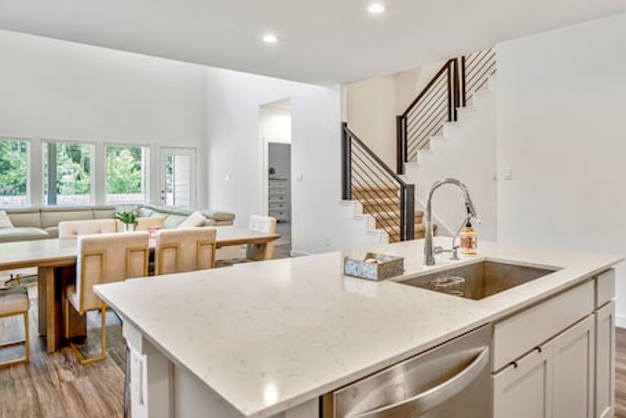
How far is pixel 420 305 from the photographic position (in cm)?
128

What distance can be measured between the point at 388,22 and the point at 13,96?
6.88 metres

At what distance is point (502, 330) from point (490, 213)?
163 inches

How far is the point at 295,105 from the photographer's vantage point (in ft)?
21.4

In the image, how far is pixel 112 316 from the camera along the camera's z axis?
4179mm

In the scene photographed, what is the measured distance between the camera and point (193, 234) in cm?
353

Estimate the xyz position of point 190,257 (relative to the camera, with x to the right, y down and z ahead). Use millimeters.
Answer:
(-965, 383, 3560)

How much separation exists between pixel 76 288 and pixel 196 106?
6.62 meters

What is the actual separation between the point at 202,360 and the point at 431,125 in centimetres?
609

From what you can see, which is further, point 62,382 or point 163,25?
point 163,25

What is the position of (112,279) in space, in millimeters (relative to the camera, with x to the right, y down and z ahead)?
(-1399, 491, 3185)

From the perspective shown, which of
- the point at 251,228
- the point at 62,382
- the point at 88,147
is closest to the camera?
the point at 62,382

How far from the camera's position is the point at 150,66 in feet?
28.4

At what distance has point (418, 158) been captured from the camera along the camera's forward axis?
5.90m

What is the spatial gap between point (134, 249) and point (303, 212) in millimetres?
3384

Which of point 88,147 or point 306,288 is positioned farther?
point 88,147

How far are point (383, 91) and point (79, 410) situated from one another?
18.9 feet

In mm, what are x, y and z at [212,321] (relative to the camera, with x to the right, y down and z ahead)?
(-265, 298, 1200)

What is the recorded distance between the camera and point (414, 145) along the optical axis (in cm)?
675

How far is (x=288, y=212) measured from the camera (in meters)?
9.79

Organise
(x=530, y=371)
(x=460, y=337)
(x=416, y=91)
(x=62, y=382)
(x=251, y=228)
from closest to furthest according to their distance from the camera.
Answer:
1. (x=460, y=337)
2. (x=530, y=371)
3. (x=62, y=382)
4. (x=251, y=228)
5. (x=416, y=91)

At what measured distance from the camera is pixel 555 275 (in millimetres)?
1632

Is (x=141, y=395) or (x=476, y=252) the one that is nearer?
(x=141, y=395)
